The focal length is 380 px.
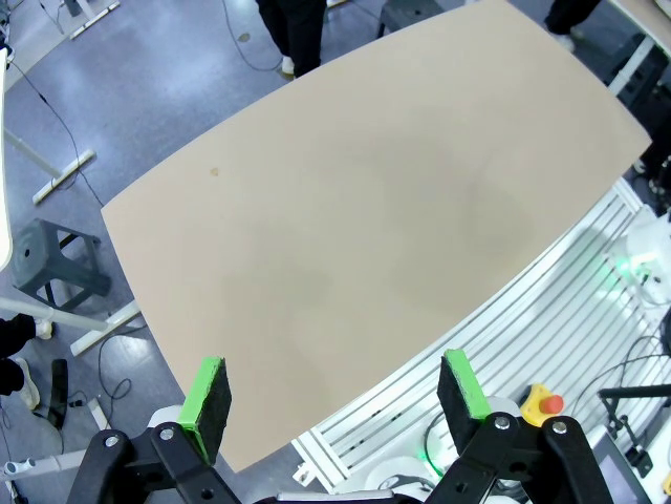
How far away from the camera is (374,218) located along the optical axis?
0.670 m

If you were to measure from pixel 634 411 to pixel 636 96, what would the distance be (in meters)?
2.107

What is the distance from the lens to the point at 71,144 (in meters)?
1.872

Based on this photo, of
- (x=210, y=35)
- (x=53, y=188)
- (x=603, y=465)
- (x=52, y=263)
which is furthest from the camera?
(x=210, y=35)

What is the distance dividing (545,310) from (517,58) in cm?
60.7

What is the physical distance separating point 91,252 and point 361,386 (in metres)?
1.612

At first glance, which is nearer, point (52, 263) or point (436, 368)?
point (436, 368)

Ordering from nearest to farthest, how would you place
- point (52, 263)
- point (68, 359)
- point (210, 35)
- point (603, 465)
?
point (603, 465) < point (52, 263) < point (68, 359) < point (210, 35)

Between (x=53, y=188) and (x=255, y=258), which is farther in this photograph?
(x=53, y=188)

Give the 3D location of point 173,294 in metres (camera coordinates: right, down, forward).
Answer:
(-0.291, 0.061, 0.653)

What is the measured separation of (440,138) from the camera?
71.0 cm

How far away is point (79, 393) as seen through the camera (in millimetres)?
1464

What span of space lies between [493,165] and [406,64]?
30.6 centimetres

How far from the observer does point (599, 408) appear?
0.666m

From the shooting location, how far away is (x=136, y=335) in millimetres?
1536

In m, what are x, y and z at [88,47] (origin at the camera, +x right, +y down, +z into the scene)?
(-1.868, -1.625, 2.150)

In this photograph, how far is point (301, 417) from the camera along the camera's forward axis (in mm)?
582

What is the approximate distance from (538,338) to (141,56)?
2.638 m

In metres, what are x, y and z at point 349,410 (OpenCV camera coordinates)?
(0.032, 0.292, 0.711)

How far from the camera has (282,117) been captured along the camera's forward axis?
74.6cm

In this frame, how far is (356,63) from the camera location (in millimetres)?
778

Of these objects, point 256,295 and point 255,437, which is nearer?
point 255,437

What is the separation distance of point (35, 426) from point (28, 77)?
2669 millimetres
